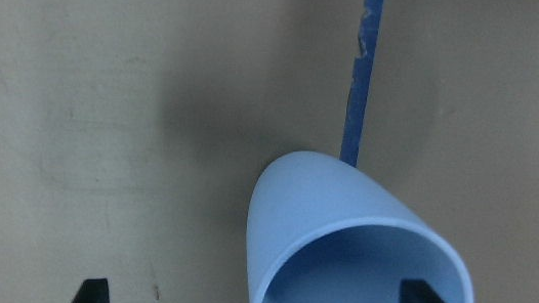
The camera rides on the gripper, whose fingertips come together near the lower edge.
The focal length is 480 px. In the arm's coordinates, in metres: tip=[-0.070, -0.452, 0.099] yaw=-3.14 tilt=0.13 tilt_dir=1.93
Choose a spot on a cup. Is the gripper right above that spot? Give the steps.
Cup: pixel (307, 295)
Going straight down, the gripper lands at: (228, 179)
Error right in the image ≈ 0.034 m
Error up in the image ≈ -0.043 m
Image right, in the arm's axes = (cos(yaw), sin(yaw)) = (cos(-3.14), sin(-3.14)) = (-1.000, -0.002)
Image up, in the arm's axes = (-sin(yaw), cos(yaw)) = (0.002, -1.000)
Move = error right × image right + error up × image up = 0.034 × (-1.000, -0.002) + (-0.043) × (0.002, -1.000) = (-0.034, 0.043) m
Target = tip + move = (-0.070, -0.452) + (-0.034, 0.043) = (-0.104, -0.409) m
Distance to move = √((-0.034)² + 0.043²) = 0.055 m
Lined up (within 0.02 m)? 0.055 ≥ 0.02, so no
